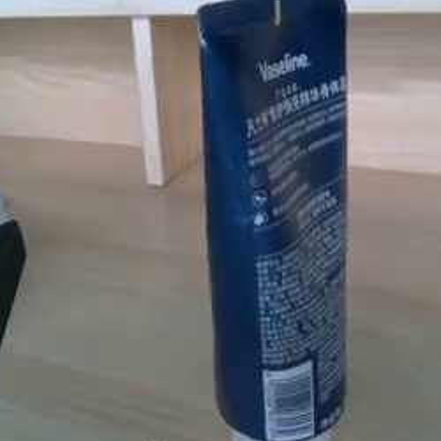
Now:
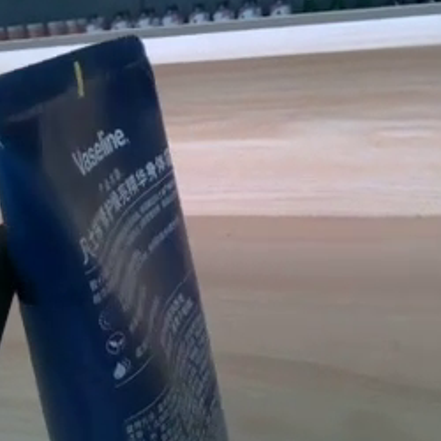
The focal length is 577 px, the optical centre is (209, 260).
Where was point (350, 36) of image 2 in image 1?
out of view
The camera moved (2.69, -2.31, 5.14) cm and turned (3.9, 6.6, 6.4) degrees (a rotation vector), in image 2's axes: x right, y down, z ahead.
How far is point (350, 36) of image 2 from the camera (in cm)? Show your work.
In image 1: out of view, so can't triangulate
Estimated depth ≈ 37.1 cm
